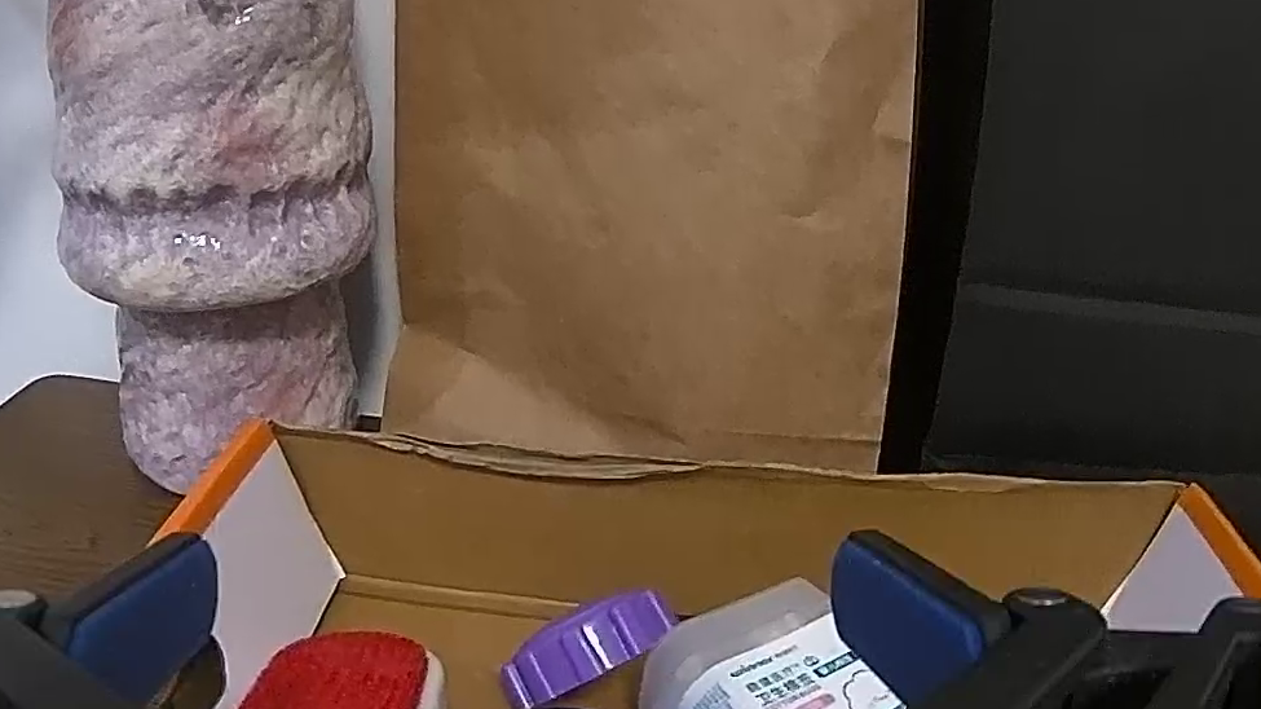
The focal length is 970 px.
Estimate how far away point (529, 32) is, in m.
0.350
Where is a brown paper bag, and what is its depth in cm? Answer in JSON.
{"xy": [649, 164], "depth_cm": 34.2}
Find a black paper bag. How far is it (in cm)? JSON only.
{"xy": [1206, 164], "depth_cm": 26.1}
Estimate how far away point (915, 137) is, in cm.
32.7
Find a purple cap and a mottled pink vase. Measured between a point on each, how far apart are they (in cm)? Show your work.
Purple cap: at (591, 637), depth ≈ 25.4 cm
Mottled pink vase: at (210, 203), depth ≈ 32.6 cm
Offset in the image plane ≈ 18.1 cm
Depth offset = 32.6 − 25.4 = 7.2 cm
Straight-line distance = √(offset in the image plane² + depth offset²) = √(18.1² + 7.2²) = 19.5 cm
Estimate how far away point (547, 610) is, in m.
0.323
